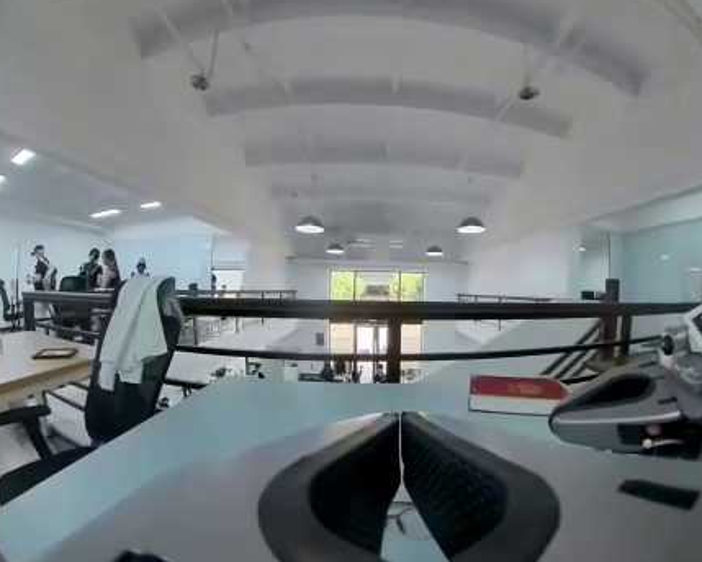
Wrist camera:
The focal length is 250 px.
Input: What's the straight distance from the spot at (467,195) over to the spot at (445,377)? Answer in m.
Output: approx. 4.734 m
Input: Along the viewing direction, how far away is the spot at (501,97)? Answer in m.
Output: approx. 2.720 m
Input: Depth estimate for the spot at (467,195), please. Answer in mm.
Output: approx. 5366 mm
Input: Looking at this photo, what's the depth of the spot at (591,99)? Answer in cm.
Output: approx. 203.7 cm
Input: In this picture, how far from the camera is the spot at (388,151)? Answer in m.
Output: approx. 4.440 m
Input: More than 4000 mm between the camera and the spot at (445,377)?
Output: no
